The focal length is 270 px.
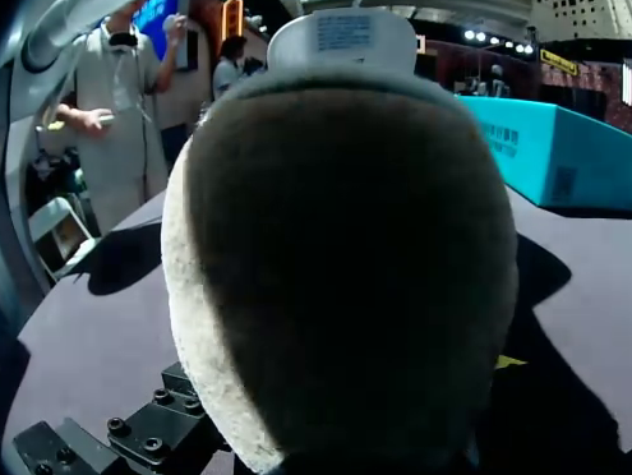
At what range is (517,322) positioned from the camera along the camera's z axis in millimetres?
124

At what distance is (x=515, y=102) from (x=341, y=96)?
407 millimetres

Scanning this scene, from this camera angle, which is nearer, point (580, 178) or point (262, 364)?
point (262, 364)

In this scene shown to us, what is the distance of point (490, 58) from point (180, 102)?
522.3 cm

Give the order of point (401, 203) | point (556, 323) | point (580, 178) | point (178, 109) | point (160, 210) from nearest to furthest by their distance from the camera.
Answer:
point (401, 203)
point (556, 323)
point (580, 178)
point (160, 210)
point (178, 109)

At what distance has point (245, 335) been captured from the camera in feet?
0.161

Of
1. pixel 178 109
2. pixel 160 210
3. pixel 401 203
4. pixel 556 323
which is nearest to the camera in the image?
pixel 401 203

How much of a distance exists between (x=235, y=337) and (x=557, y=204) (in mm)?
398

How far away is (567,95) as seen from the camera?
9.080 ft

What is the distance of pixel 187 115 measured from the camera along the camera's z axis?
2969 mm

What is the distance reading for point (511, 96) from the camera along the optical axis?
3.188 m

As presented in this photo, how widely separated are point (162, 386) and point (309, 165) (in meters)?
0.148

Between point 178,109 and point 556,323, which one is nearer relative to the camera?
point 556,323

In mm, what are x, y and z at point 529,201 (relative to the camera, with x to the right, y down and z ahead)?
(290, -56, 284)

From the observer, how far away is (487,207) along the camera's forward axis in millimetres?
46

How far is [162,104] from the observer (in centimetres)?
251.8

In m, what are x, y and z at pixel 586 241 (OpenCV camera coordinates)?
(0.292, 0.000, 0.182)

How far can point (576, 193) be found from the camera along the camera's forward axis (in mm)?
237

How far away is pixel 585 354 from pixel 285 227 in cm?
17.9

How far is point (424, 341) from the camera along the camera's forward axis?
0.045 m

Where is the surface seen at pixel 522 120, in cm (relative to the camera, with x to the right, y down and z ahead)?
(28.2, -17.5, 27.2)

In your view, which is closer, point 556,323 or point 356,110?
point 356,110
